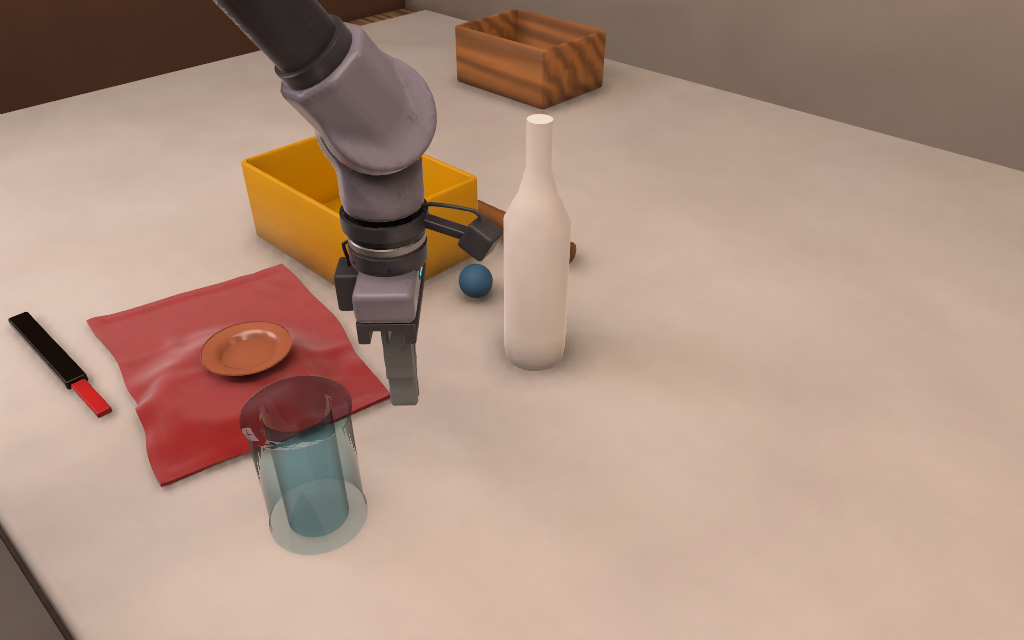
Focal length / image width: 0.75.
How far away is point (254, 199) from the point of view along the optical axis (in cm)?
109.9

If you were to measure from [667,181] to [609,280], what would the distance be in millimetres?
335

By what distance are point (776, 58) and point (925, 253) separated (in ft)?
3.35

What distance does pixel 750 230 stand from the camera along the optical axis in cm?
116.9

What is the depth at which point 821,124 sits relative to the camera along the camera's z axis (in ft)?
4.97

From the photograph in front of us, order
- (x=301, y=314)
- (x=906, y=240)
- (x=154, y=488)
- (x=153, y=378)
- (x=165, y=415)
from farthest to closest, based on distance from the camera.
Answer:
(x=906, y=240), (x=301, y=314), (x=153, y=378), (x=165, y=415), (x=154, y=488)

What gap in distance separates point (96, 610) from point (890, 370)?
0.85 meters

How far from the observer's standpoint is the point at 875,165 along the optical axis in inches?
53.54

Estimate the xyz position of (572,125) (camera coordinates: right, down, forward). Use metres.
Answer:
(0.118, -0.379, 1.508)

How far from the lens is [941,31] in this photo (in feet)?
5.51

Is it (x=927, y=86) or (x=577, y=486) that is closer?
(x=577, y=486)

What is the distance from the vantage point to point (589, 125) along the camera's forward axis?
1.51 m

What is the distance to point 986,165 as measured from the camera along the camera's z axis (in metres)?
1.36

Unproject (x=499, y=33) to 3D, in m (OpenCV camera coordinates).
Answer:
(-0.028, -0.644, 1.740)

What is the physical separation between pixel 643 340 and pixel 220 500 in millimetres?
507

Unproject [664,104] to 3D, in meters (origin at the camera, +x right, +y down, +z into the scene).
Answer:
(0.315, -0.446, 1.602)

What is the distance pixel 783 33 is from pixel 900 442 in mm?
1423

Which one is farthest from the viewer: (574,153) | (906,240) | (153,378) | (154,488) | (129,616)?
(574,153)

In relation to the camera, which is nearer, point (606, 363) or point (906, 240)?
point (606, 363)

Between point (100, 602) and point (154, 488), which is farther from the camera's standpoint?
point (154, 488)

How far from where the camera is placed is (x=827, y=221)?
3.914 ft

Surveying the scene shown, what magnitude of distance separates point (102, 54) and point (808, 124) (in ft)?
6.17

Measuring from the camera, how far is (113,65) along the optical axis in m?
2.20
